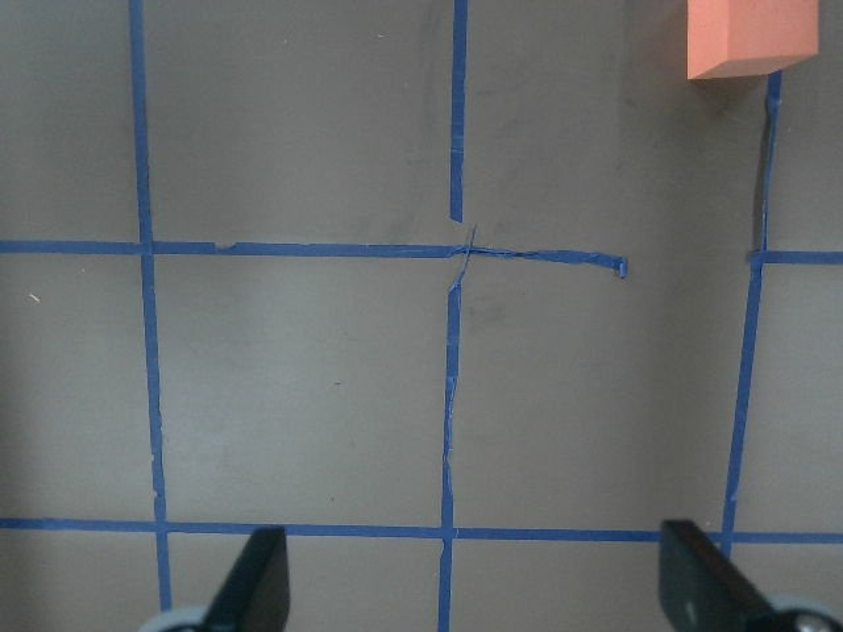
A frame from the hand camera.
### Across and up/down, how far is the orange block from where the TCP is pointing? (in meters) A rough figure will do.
Translate 0.19 m to the right and 0.22 m up.

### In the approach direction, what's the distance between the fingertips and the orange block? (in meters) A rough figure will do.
Roughly 0.26 m ahead of the tips.

